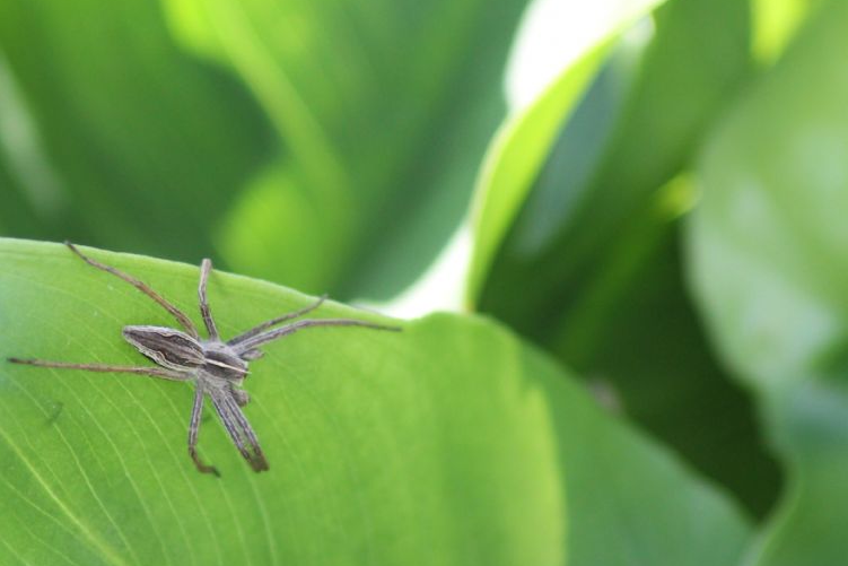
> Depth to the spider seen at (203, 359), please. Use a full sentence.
The distance between the lens and the spider seen at (203, 359) is 145 mm.
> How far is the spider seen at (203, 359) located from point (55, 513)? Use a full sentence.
The 3D distance between the spider seen at (203, 359) and point (55, 513) comes to 26 mm.
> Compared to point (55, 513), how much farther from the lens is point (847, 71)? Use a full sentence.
Taking point (55, 513) as the reference, point (847, 71) is farther away by 55 mm.
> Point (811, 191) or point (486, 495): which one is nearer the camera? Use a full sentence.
For point (811, 191) versus point (486, 495), closer to the camera is point (486, 495).
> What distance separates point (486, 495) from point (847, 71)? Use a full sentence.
In the real scene, point (486, 495) and point (847, 71) are separated by 75 mm, point to point.
